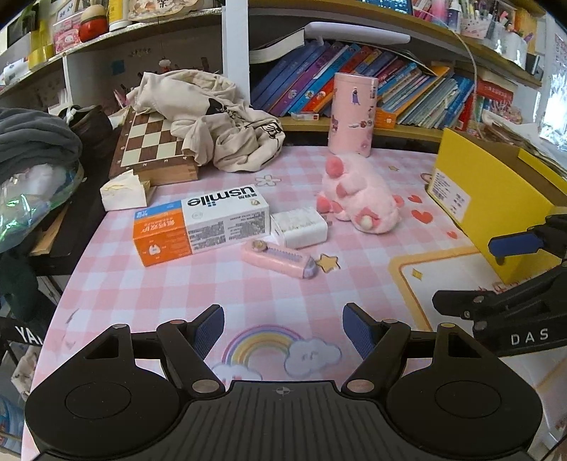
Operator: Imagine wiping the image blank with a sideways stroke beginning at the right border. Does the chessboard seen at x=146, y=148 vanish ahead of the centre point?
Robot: No.
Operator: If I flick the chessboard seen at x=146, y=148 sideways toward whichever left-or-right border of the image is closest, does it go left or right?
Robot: Left.
